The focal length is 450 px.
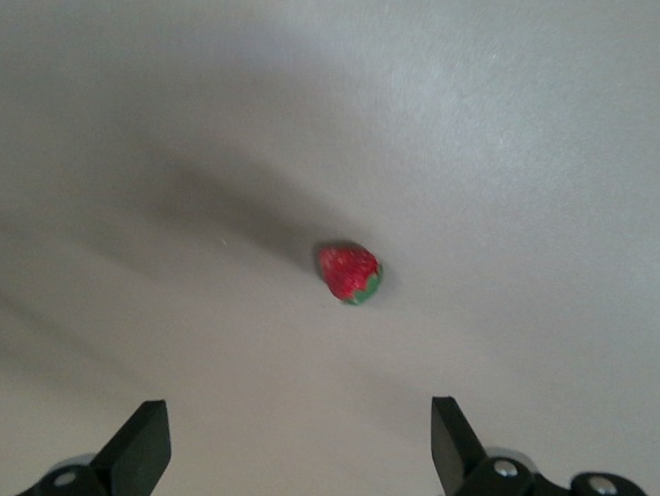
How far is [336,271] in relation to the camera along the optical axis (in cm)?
25.0

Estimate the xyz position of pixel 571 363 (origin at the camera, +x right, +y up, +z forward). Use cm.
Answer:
(15.5, -7.4, 28.4)

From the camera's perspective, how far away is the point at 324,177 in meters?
0.244

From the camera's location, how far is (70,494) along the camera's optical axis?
0.102 m

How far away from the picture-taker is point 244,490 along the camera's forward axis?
1.062 ft

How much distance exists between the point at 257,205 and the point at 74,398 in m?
0.186

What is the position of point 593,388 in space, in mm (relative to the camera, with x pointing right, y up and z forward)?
(174, -93, 290)

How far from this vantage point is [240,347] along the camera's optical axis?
0.925 ft

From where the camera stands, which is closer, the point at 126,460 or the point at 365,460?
the point at 126,460

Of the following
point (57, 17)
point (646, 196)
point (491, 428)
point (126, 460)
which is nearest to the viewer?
point (126, 460)

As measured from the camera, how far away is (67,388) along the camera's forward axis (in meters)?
0.293

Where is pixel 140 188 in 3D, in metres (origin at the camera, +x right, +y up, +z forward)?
(-0.104, 0.033, 0.246)

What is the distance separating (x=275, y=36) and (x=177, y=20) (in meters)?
0.047

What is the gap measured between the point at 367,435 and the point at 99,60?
0.904 ft

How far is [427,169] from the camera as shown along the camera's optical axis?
242mm

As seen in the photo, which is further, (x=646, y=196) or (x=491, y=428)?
(x=491, y=428)

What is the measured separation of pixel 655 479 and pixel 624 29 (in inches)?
12.00

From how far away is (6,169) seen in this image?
0.798 feet

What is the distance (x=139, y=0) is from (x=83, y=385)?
0.233 m

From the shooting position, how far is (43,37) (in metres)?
0.220

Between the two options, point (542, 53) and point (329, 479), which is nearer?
point (542, 53)

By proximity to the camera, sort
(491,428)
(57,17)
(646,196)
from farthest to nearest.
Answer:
(491,428) > (646,196) > (57,17)

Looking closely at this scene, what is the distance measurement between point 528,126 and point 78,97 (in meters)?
0.233
